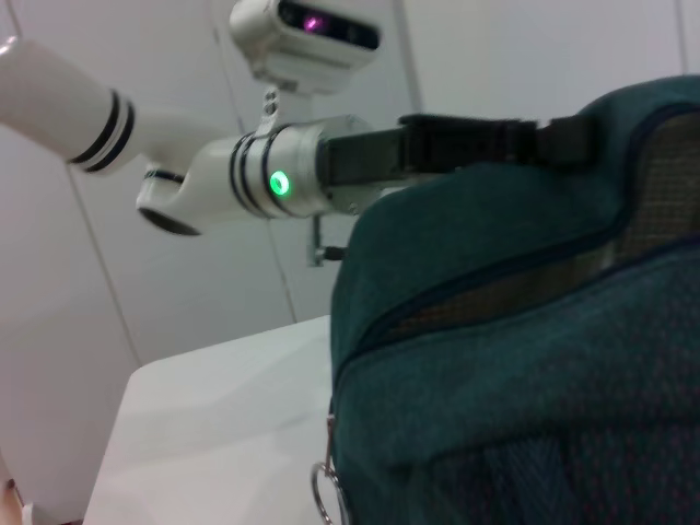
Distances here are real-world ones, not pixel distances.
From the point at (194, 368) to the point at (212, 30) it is 0.837 meters.
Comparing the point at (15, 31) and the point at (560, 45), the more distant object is the point at (15, 31).
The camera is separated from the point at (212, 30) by 1.271 meters.
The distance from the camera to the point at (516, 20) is 0.904 meters.
